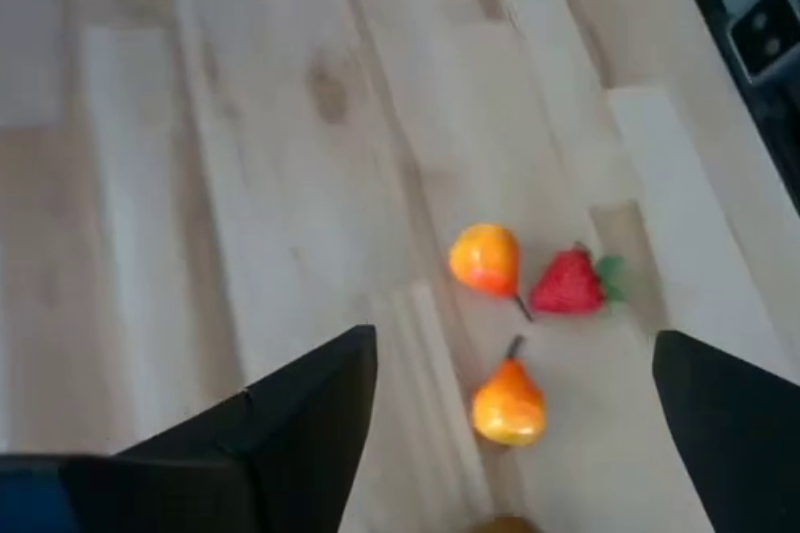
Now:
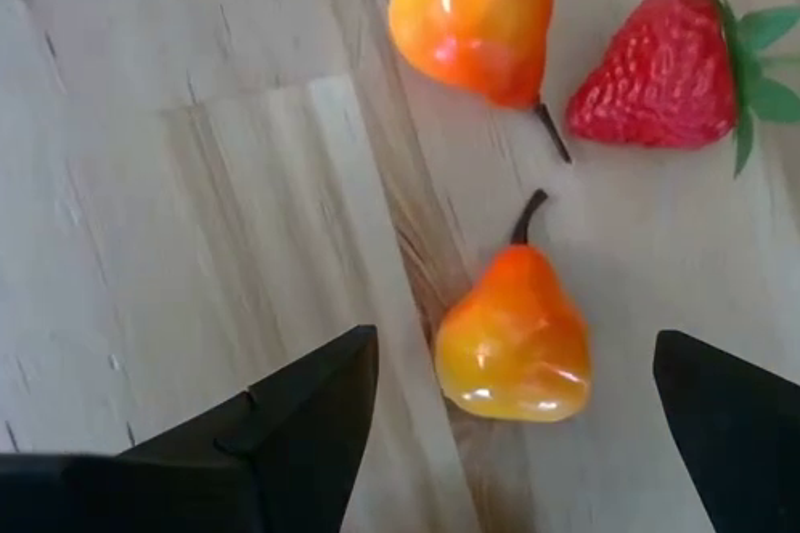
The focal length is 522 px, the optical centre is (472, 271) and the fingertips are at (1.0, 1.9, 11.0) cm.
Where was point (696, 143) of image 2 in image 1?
[586, 311]
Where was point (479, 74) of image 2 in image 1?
[490, 284]
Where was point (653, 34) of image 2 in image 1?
[561, 267]
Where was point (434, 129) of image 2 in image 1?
[468, 307]
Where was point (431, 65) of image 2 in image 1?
[468, 279]
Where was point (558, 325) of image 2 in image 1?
[529, 392]
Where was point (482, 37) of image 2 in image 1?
[490, 269]
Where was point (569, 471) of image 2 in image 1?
[539, 477]
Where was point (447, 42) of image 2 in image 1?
[475, 270]
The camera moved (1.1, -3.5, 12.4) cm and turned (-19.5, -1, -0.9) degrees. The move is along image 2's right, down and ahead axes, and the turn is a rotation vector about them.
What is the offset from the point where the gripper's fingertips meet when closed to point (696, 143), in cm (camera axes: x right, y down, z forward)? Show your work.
In image 1: (586, 311)
Lens distortion: small
With the camera's turn undone = (586, 311) rotated by (19.5, 1, 0.9) degrees = (600, 132)
Disparity in x = 600 - 696 = -96 px
Pixels from centre = 600 - 472 = 128 px
Depth = (focal length · move right - pixels from centre · move ahead) / disparity = (522 · 1.1 - 128 · 12.4) / (-96) = (574.2 - 1587.2) / (-96) = -1013 / (-96) = 10.6 cm
Right of the camera = (x - centre x) · depth / focal length = (696 - 472) · 10.6 / 522 = 4.5 cm
Down from the camera = (y - centre y) · depth / focal length = (143 - 271) · 10.6 / 522 = -2.6 cm
Offset = (right, down, depth) - fingertips = (4.5, -2.6, 10.6) - (1.0, 1.9, 11.0) = (3.5, -4.5, -0.4) cm
Would the fingertips close on that exact spot? no
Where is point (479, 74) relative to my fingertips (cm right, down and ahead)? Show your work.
In image 1: (490, 284)
Lens distortion: small
With the camera's turn undone = (490, 284) rotated by (19.5, 1, 0.9) degrees = (502, 101)
Disparity in y = 101 - 74 = 27 px
Pixels from centre = 101 - 271 = -170 px
Depth = (focal length · move down - pixels from centre · move ahead) / disparity = (522 · (-3.5) - (-170) · 12.4) / 27 = (-1827 - (-2108)) / 27 = 281 / 27 = 10.4 cm
Right of the camera = (x - centre x) · depth / focal length = (479 - 472) · 10.4 / 522 = 0.1 cm
Down from the camera = (y - centre y) · depth / focal length = (74 - 271) · 10.4 / 522 = -3.9 cm
Offset = (right, down, depth) - fingertips = (0.1, -3.9, 10.4) - (1.0, 1.9, 11.0) = (-0.9, -5.8, -0.6) cm
Would the fingertips close on that exact spot? no
